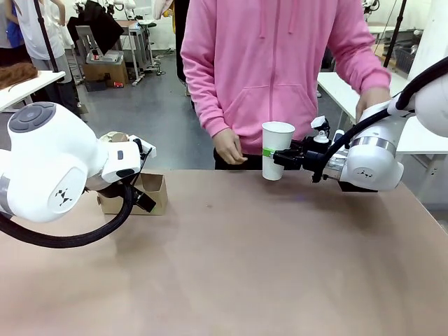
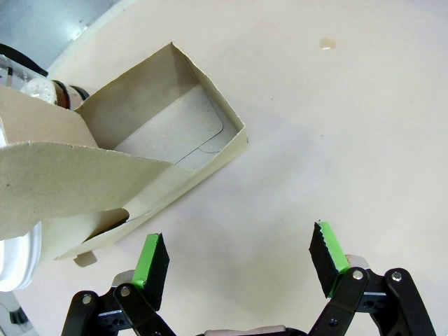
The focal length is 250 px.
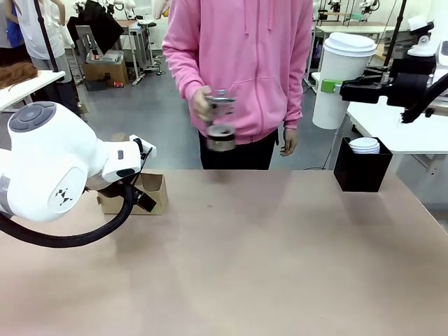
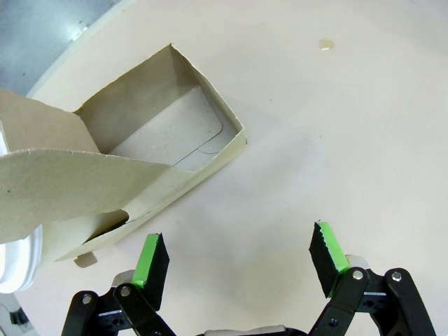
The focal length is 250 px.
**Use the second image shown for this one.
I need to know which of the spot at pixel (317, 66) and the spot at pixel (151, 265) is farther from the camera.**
The spot at pixel (317, 66).

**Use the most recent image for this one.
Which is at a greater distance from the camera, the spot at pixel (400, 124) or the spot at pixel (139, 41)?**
The spot at pixel (139, 41).

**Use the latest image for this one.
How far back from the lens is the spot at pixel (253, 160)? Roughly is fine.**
24 centimetres.

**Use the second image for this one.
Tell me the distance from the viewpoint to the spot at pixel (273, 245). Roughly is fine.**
23 centimetres.

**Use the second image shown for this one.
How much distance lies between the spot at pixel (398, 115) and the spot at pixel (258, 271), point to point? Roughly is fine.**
22 centimetres.

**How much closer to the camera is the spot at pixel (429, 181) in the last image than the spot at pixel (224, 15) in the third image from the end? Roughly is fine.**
4 centimetres.

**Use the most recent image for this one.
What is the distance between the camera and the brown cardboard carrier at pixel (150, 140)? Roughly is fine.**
26 centimetres.

